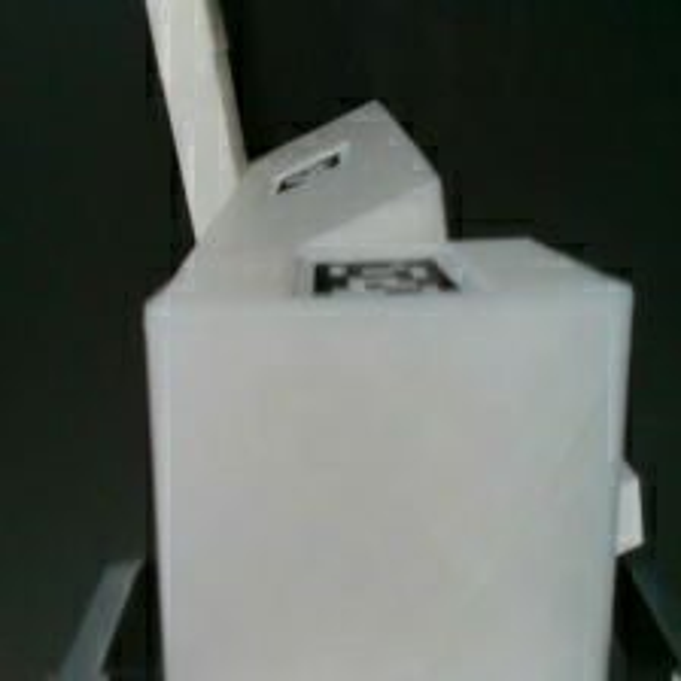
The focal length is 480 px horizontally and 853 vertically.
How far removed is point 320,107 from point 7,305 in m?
0.156

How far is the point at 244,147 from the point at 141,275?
0.196 feet

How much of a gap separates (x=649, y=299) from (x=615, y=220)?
0.030 metres

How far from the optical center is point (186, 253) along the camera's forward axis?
22.4cm

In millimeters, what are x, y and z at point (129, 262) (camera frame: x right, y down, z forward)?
(-100, -19, 224)

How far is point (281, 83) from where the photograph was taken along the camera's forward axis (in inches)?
8.35

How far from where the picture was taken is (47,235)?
220 millimetres

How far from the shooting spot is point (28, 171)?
0.706ft

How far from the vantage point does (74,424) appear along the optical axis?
9.30 inches

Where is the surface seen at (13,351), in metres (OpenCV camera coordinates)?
(-0.158, 0.004, 0.229)

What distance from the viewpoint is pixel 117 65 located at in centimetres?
20.9

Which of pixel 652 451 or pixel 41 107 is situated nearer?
pixel 41 107

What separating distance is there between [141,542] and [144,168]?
10.8 cm

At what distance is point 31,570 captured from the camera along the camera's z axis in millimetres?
249

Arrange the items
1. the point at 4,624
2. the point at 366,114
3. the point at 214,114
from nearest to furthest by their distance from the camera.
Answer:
1. the point at 214,114
2. the point at 366,114
3. the point at 4,624

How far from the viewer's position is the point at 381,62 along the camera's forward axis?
213 millimetres

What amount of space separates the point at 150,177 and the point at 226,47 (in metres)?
0.050

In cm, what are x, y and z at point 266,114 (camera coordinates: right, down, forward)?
(-3.5, -5.5, 21.4)

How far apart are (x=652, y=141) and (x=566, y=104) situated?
42mm

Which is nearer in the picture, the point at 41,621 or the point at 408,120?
the point at 408,120

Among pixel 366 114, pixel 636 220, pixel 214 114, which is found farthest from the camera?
pixel 636 220

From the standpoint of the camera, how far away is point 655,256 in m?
0.233

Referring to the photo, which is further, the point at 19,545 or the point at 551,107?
the point at 19,545
